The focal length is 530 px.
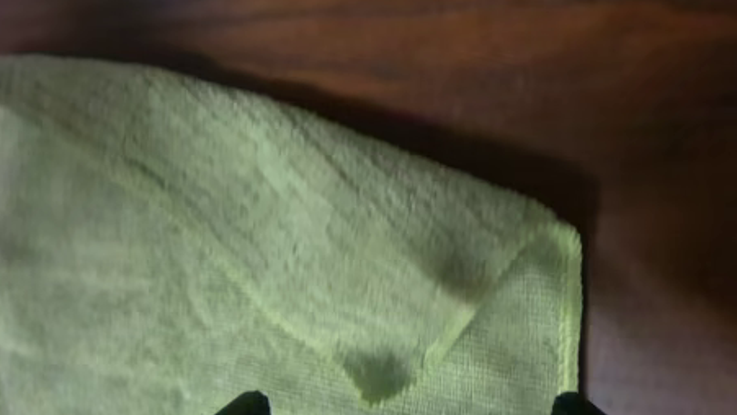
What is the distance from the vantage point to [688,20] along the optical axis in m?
0.121

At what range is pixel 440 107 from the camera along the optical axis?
6.14 inches

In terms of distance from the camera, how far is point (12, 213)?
284 millimetres

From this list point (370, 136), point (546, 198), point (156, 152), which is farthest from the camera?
point (156, 152)

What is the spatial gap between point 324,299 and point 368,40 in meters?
0.083

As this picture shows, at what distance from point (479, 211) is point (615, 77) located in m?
0.047

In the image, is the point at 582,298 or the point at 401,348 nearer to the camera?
the point at 582,298

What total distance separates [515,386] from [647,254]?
0.049 m

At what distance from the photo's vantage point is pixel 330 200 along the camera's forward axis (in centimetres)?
16.0

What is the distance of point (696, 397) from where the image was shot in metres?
0.117

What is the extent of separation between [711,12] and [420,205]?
82 millimetres

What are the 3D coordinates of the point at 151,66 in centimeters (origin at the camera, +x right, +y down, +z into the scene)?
(-9.0, -5.8, 23.0)

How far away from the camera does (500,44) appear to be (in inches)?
5.77

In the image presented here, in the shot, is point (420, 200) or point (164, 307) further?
point (164, 307)

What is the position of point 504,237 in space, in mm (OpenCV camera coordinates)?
(34, 8, 130)

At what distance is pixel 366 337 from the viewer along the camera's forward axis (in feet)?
0.520

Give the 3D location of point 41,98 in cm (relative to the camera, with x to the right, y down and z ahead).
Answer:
(-13.3, -4.4, 22.9)

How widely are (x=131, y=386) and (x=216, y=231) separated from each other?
95 millimetres

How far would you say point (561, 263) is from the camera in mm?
131

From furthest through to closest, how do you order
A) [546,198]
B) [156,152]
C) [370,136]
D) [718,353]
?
[156,152]
[370,136]
[546,198]
[718,353]

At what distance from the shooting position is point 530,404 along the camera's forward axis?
137mm

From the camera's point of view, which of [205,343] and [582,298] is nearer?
[582,298]

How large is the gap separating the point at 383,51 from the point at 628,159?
80 millimetres
